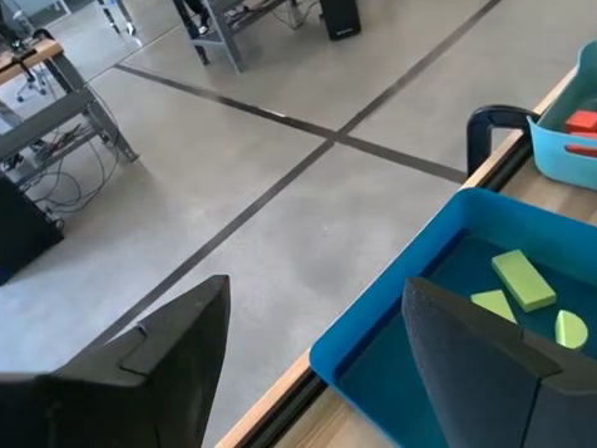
Which way, and how far, should the hand shift sideways to be centered on the blue tray at pixel (x=385, y=335)? Tell me briefly. -> About 8.9 cm to the right, I think.
how far do the fingers have to go forward to get to the blue tray at pixel (x=385, y=335)
Tell me briefly. -> Still 25.5 cm.
